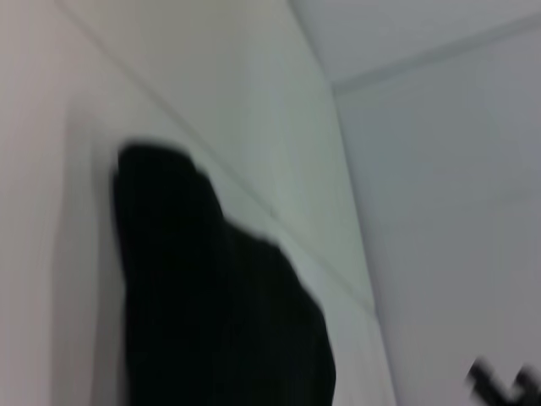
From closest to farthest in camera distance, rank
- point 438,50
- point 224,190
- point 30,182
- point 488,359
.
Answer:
1. point 30,182
2. point 224,190
3. point 488,359
4. point 438,50

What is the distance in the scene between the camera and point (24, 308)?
0.718ft

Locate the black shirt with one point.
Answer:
(212, 295)

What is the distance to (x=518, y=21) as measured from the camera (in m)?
0.941

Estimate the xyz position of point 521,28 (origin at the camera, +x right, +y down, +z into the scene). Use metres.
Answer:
(0.461, -0.319, 0.934)

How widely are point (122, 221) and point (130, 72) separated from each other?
11.8 centimetres

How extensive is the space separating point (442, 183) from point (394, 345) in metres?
0.287

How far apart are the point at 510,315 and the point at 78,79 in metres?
0.724

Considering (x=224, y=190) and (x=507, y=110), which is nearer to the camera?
(x=224, y=190)

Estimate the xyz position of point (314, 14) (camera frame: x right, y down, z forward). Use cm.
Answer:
(9.7, -36.8, 99.9)

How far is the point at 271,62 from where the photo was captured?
26.97 inches

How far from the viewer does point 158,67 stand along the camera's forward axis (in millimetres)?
389

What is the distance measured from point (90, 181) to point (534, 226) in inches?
29.18

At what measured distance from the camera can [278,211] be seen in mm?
552

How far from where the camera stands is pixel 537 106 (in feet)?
2.865

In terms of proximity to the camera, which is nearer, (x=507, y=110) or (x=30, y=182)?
(x=30, y=182)

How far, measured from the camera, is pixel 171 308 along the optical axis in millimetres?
282

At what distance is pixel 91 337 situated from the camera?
0.820ft
